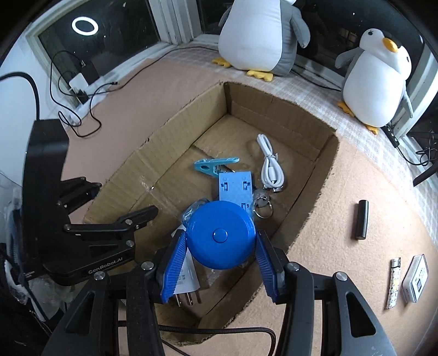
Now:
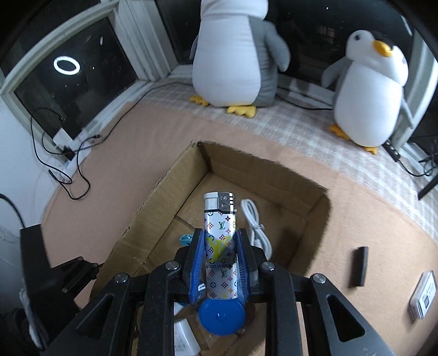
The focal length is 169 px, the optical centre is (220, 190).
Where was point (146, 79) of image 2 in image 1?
[168, 42]
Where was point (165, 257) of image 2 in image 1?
[175, 182]
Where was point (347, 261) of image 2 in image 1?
[349, 211]
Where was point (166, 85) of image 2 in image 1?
[189, 48]
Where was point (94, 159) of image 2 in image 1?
[108, 103]
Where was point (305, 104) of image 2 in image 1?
[317, 82]
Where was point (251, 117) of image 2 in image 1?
[268, 81]
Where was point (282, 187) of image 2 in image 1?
[296, 128]
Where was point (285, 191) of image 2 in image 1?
[297, 132]
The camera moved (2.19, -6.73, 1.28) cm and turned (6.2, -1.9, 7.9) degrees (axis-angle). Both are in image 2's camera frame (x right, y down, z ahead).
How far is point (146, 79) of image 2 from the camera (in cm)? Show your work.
In image 1: (168, 42)
Lens distortion: too large to triangulate
Depth by eye: about 47.2 cm
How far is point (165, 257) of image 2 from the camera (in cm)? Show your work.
In image 1: (175, 182)
Lens distortion: too large to triangulate
Depth by eye: about 20.3 cm
